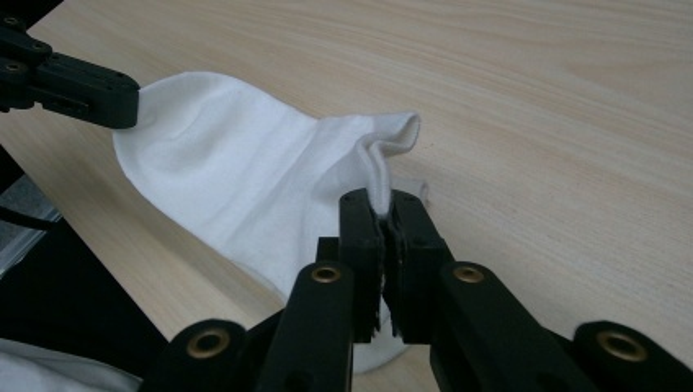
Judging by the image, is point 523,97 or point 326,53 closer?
point 523,97

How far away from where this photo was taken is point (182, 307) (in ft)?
0.612

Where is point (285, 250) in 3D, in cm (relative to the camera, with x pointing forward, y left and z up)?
(15.9, 2.7, -2.5)

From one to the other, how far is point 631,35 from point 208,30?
299 millimetres

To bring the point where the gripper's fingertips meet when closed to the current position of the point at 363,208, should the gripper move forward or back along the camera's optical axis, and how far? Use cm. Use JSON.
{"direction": "back", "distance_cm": 1.8}

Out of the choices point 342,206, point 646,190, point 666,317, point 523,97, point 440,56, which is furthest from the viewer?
point 440,56

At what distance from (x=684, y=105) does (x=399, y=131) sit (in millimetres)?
149

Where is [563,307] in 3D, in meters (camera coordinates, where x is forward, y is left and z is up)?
(0.144, -0.089, -0.046)

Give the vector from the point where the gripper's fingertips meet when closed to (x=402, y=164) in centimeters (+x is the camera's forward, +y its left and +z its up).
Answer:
(8.1, -2.2, 2.4)

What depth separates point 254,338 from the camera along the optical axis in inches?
2.42

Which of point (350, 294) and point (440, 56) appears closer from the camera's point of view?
point (350, 294)

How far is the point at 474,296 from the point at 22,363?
0.935ft

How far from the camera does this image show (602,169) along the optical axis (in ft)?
0.545

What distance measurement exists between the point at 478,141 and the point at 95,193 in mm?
250

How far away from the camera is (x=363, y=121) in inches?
6.11

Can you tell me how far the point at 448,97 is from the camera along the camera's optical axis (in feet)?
0.678

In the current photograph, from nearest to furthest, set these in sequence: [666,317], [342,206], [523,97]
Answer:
[342,206] < [666,317] < [523,97]

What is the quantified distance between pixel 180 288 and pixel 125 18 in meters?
0.301

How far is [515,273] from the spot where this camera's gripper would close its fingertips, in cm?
8.2

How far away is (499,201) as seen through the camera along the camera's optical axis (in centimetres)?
17.1

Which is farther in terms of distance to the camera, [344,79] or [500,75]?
[344,79]

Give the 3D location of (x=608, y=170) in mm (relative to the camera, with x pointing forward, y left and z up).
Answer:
(165, -123, 12)

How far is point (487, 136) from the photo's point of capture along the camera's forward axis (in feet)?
0.619

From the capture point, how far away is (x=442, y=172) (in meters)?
0.185

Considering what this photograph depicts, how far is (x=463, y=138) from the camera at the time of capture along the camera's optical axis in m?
0.192

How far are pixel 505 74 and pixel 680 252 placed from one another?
12.0 cm

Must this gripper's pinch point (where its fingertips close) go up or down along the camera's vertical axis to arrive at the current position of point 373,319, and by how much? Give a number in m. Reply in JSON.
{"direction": "down", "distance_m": 0.021}
